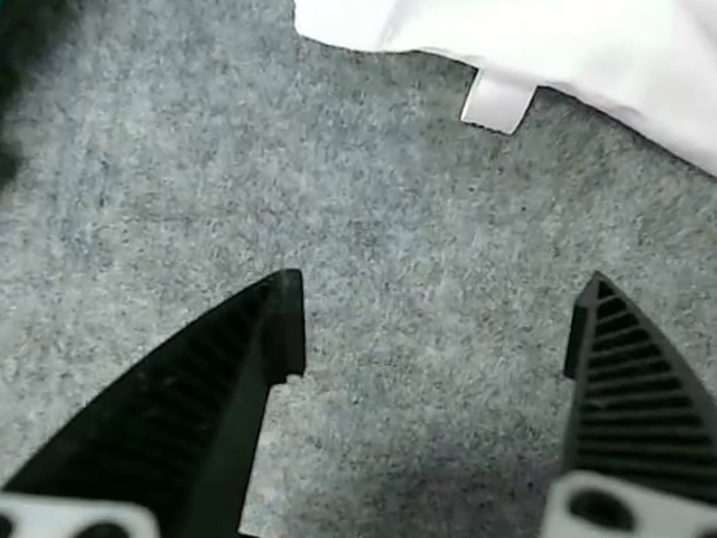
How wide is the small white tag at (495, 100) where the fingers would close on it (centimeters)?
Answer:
approx. 1.5 cm
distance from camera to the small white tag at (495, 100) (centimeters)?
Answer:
approx. 17.9 cm
